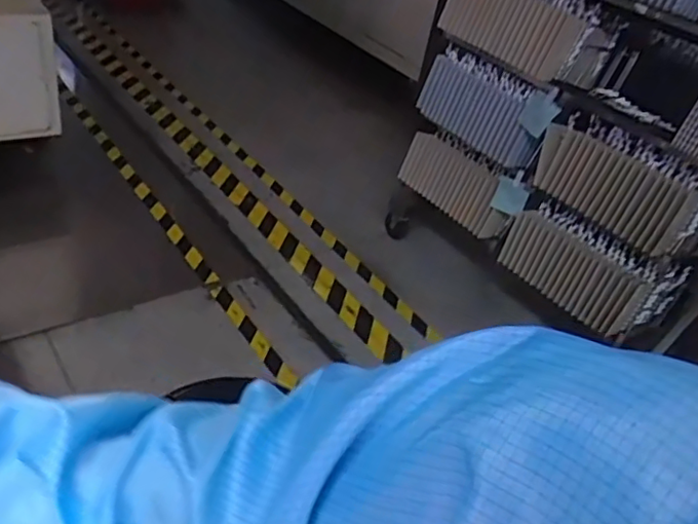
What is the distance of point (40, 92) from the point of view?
1.66m

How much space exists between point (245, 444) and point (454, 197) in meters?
1.36

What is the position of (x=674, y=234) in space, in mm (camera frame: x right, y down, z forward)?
(672, -56, 1250)

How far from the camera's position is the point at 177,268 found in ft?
5.97

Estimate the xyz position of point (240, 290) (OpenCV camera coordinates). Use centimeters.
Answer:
(-30.2, 7.9, 172.9)

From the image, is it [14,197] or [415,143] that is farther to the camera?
[14,197]

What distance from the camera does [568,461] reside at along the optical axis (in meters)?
0.22

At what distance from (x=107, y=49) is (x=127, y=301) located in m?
1.16

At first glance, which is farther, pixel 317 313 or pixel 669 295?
pixel 317 313

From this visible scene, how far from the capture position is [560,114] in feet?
4.38

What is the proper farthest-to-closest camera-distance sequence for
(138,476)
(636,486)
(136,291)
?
1. (136,291)
2. (138,476)
3. (636,486)

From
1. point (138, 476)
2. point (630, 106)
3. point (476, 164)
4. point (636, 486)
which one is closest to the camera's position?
point (636, 486)

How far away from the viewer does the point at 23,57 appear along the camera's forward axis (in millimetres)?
1594

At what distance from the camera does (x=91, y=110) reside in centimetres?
224.0

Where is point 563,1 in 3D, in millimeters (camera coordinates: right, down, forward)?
(439, -533, 1251)

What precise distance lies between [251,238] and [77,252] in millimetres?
529

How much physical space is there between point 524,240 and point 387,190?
2.174 ft

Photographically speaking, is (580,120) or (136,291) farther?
(136,291)

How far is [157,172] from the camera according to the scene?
2.06m

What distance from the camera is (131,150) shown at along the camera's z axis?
83.07 inches

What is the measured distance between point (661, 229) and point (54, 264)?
5.350 feet

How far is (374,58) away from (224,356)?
1647mm

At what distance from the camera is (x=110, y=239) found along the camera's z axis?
1.95 m
